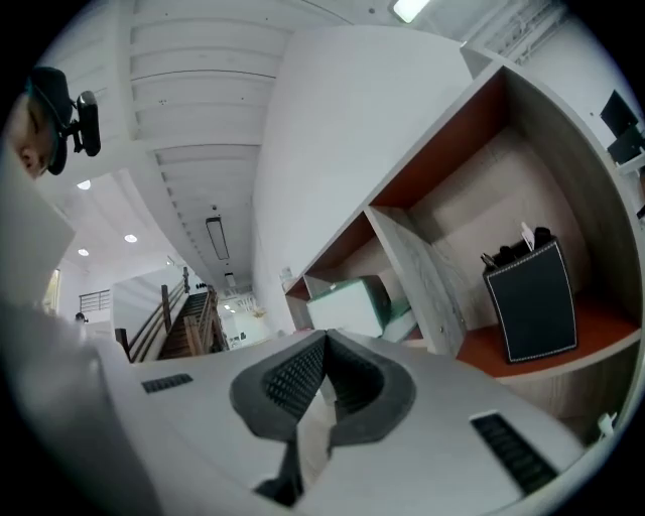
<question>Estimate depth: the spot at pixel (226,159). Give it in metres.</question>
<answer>1.37 m</answer>
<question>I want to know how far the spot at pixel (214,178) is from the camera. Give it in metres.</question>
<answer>1.50 m</answer>
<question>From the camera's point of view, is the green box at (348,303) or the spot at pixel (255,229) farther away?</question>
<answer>The spot at pixel (255,229)</answer>
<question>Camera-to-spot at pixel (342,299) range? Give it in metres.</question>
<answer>0.17 m</answer>
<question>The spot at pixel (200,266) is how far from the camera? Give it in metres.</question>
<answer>2.82 m</answer>
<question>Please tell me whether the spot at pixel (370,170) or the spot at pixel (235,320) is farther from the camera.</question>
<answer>The spot at pixel (235,320)</answer>
